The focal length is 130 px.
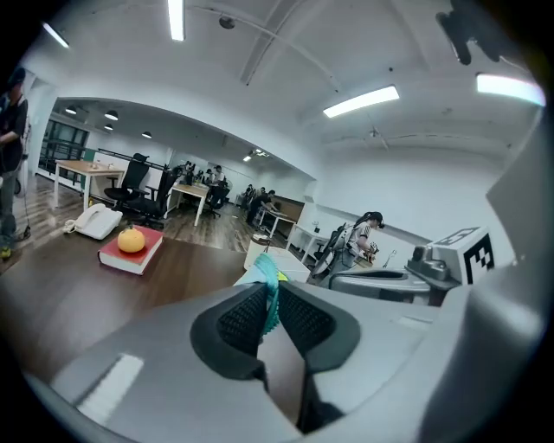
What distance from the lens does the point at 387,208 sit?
2013 millimetres

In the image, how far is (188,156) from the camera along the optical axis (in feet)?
13.97

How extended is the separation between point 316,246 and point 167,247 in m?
3.13

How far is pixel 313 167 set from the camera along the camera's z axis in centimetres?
338.7

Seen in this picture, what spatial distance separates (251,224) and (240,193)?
161.9cm

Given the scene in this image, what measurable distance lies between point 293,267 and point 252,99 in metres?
3.42

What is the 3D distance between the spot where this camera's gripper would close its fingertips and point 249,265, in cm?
52.8

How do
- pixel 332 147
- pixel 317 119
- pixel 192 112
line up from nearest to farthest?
pixel 192 112, pixel 317 119, pixel 332 147

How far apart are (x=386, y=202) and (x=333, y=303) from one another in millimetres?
2938

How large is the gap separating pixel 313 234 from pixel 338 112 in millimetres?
2456

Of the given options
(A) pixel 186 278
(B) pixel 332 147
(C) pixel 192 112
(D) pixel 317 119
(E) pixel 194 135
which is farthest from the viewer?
(E) pixel 194 135

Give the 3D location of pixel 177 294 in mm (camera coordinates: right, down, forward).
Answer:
(-299, 235, 313)

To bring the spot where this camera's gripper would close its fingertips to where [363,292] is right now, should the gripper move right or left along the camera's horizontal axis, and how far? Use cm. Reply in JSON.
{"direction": "right", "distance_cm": 8.0}

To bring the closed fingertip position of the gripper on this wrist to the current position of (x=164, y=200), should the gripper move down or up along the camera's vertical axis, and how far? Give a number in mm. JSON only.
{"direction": "up", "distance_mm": 346}

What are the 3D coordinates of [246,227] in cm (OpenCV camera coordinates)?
(-91.1, 27.7, 425.9)

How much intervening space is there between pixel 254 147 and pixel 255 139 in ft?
0.71

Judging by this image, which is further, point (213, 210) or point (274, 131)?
point (213, 210)

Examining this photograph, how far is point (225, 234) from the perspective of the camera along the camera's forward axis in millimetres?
2998

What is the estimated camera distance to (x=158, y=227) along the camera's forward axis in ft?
6.31

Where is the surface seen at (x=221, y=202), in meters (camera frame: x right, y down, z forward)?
(-1.665, -0.535, 3.943)

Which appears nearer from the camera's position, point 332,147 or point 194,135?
point 332,147

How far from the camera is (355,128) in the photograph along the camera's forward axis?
229.7 centimetres

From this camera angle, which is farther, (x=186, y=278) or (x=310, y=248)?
(x=310, y=248)

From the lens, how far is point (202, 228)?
281.2 centimetres

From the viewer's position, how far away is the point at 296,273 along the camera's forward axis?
615 millimetres

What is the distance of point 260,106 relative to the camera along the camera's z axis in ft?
7.91

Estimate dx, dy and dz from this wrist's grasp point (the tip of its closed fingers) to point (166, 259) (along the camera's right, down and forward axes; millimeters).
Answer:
(-450, 114, 325)
